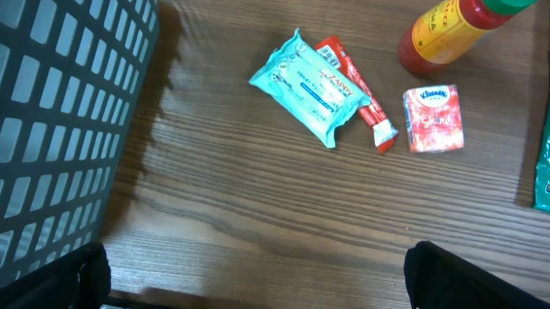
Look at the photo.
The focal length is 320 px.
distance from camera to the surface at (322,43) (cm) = 38.6
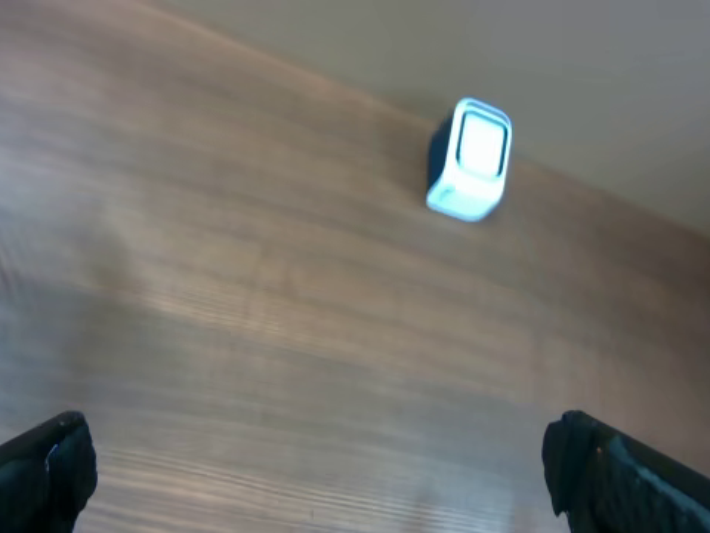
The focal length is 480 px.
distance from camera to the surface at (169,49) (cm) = 56.5
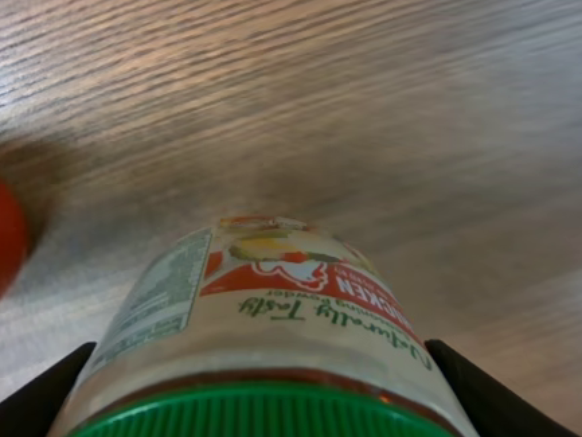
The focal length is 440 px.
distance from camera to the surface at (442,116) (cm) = 15.9
